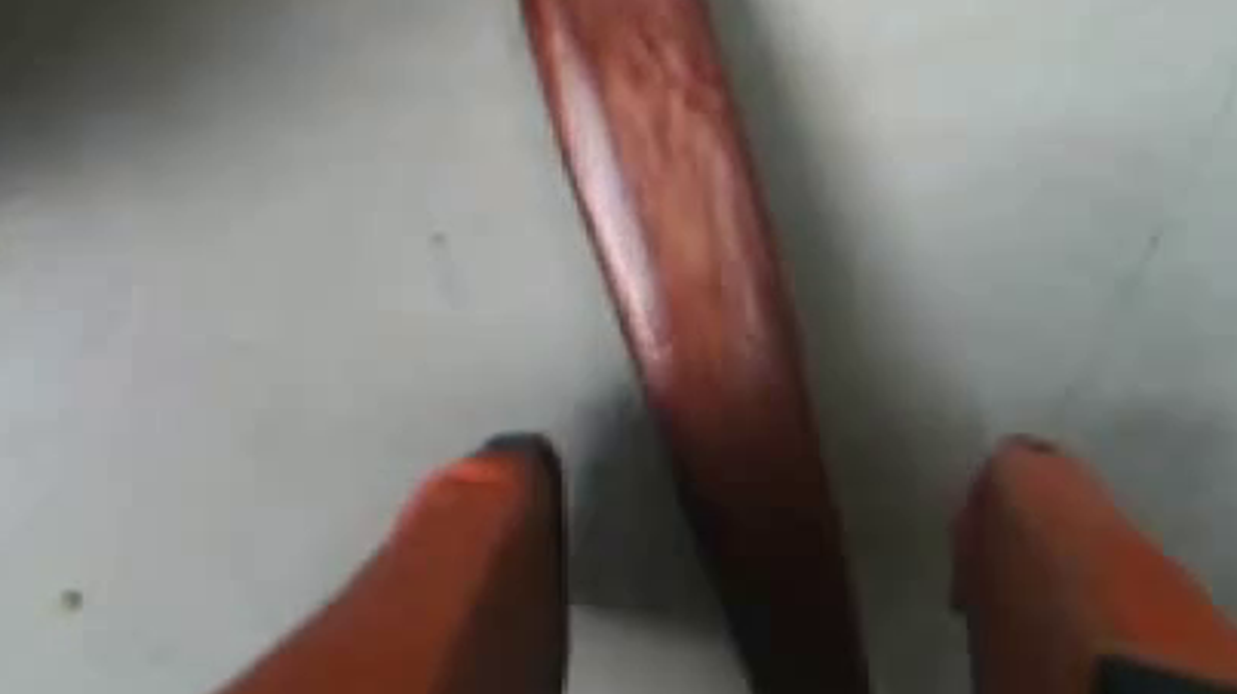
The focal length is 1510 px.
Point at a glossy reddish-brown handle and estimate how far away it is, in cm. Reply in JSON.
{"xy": [618, 19], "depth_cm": 11.5}
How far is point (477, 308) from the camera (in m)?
0.125
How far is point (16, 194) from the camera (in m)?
0.120
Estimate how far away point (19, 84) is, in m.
0.119
